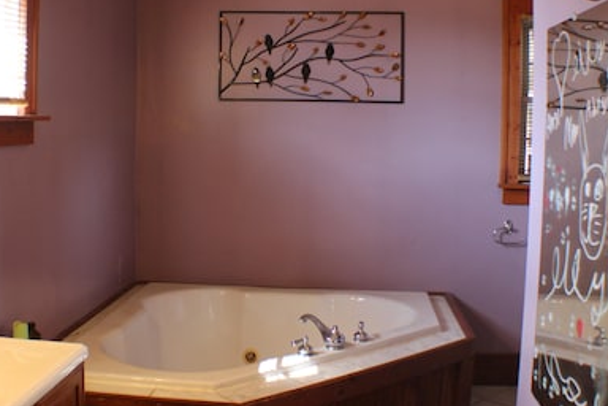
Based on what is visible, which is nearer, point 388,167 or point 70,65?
point 70,65

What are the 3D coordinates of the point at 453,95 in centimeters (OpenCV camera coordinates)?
(80, -58, 372)

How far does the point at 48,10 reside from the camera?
254 centimetres

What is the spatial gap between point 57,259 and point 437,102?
6.99 feet

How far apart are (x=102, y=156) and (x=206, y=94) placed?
735mm

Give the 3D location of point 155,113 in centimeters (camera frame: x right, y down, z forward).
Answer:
(-82, -49, 371)

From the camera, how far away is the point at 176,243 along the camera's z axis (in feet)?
12.3

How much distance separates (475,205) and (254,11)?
159 cm

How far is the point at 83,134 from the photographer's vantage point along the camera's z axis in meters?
2.97

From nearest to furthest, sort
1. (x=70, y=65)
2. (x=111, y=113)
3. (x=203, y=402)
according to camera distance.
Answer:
(x=203, y=402)
(x=70, y=65)
(x=111, y=113)

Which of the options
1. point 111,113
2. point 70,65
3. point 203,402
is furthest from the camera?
point 111,113

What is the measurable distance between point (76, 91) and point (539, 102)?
6.16ft

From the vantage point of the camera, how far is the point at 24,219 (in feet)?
8.04

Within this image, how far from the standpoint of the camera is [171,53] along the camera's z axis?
3.67 metres

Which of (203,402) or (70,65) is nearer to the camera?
(203,402)

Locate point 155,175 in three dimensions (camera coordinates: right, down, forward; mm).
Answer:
(-821, -153, 3731)

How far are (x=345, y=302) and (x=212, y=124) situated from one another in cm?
119

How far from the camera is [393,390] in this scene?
2.81m

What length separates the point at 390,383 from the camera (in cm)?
277

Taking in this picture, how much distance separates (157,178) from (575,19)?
2551 mm

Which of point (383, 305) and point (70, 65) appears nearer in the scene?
point (70, 65)

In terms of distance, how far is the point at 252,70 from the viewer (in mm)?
3653

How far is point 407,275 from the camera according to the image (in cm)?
381
